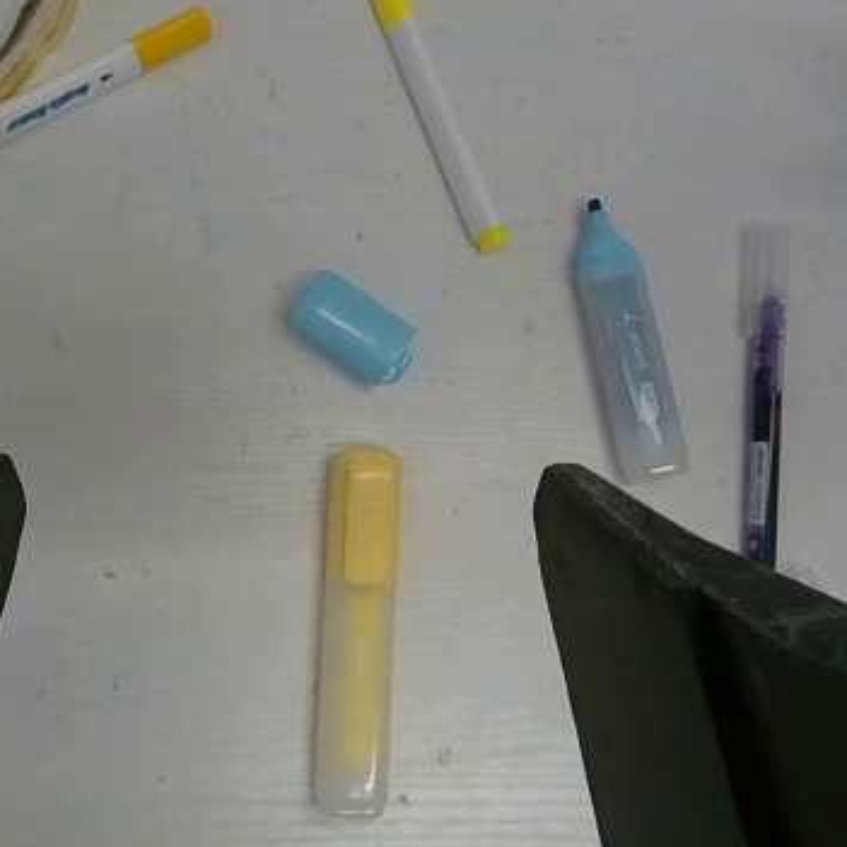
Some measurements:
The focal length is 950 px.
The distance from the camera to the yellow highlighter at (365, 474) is 32 cm.
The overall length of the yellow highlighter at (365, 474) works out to 12 cm.
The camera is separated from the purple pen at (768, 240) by 36 cm.
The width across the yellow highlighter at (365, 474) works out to 2 cm.
